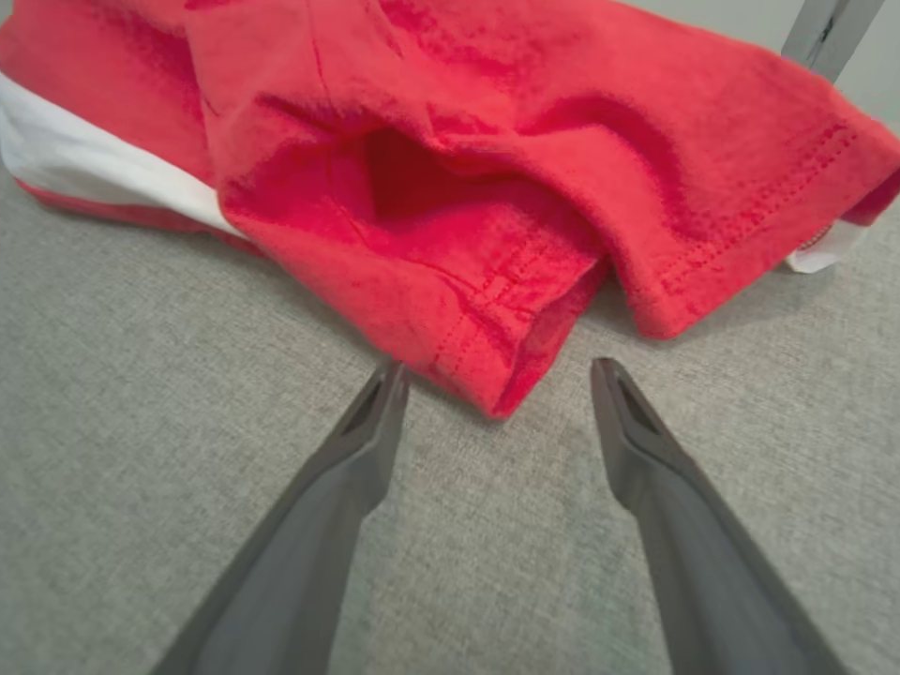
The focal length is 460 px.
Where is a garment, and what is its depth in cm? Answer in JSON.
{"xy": [462, 141], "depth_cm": 11.8}
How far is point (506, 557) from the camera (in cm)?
10.5
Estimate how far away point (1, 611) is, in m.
0.102
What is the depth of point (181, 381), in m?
0.128
